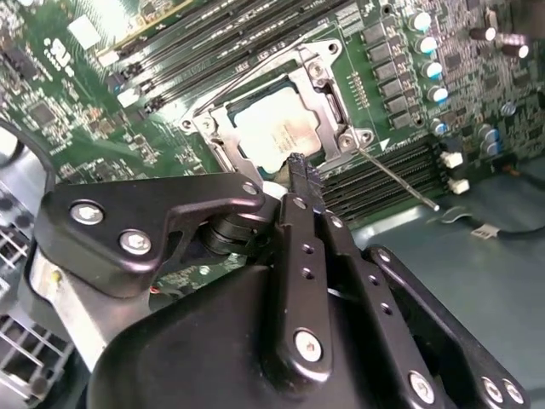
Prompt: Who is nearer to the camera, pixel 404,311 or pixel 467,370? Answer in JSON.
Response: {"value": "pixel 467,370"}

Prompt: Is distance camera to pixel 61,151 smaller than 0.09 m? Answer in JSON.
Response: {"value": false}

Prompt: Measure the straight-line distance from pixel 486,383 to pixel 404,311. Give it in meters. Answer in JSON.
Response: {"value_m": 0.028}

